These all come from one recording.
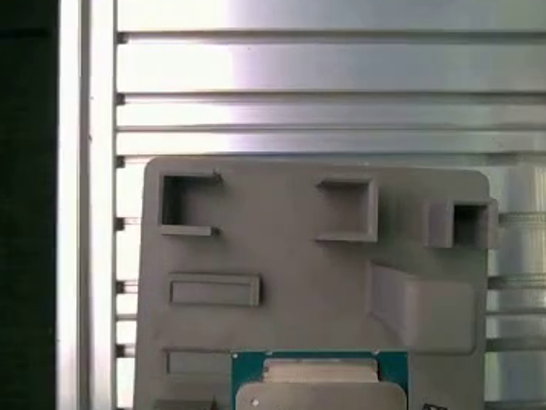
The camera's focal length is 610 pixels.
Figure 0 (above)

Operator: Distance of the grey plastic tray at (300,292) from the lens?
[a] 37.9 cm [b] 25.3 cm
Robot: a
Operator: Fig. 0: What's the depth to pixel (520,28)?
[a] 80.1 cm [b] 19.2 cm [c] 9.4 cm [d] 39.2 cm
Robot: d
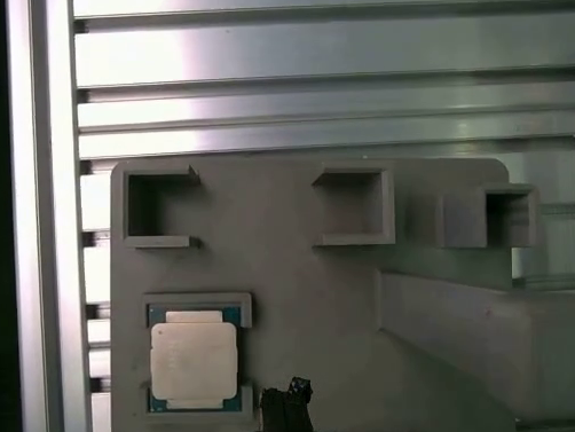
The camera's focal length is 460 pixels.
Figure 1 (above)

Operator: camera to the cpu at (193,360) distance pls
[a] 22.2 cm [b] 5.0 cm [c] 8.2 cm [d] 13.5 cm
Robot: a
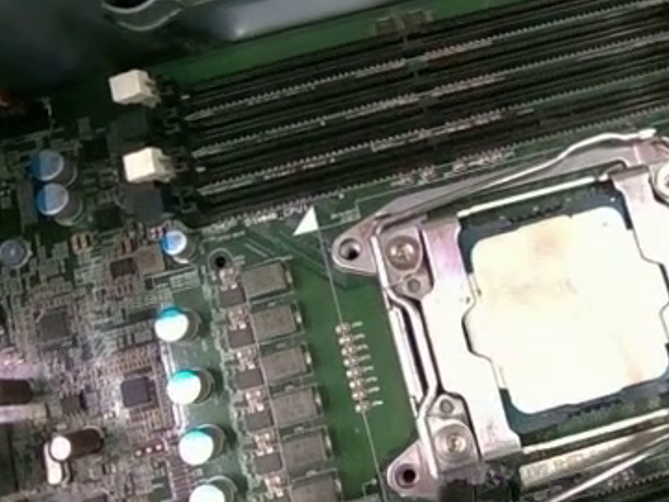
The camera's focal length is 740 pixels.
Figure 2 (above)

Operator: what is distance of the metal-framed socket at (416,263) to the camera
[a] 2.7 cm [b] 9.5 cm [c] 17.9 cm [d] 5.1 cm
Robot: c
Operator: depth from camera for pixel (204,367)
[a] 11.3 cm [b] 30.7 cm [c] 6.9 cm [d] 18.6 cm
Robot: d
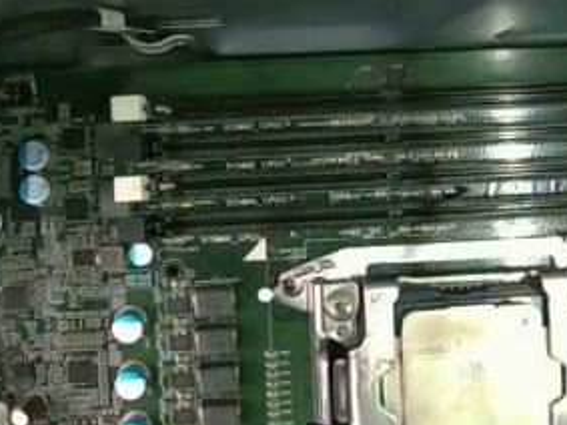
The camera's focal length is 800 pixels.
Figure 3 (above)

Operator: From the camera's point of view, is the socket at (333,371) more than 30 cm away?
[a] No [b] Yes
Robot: a
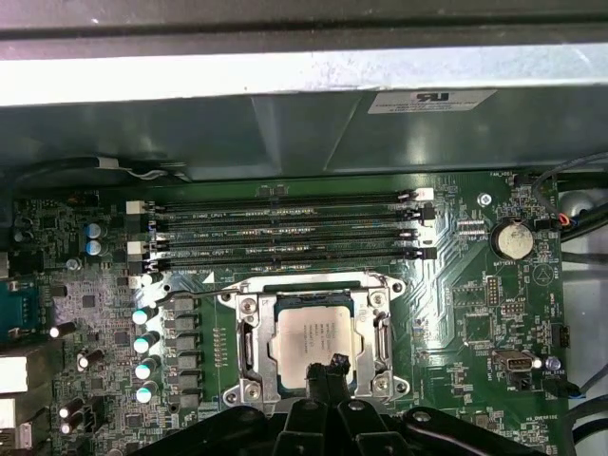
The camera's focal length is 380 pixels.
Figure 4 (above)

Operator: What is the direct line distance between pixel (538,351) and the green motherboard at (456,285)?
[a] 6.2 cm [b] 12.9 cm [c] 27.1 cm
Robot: a
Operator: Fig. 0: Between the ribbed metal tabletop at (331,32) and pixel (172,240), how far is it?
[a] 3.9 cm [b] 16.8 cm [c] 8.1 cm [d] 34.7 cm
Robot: b
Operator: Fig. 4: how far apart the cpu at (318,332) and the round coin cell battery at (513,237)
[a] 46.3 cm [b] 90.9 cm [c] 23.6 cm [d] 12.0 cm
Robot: d
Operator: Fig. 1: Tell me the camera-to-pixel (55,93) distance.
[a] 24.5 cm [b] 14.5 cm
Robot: a
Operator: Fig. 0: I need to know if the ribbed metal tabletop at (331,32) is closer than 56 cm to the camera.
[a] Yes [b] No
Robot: a
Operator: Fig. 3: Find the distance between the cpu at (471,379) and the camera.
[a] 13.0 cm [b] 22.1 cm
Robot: b
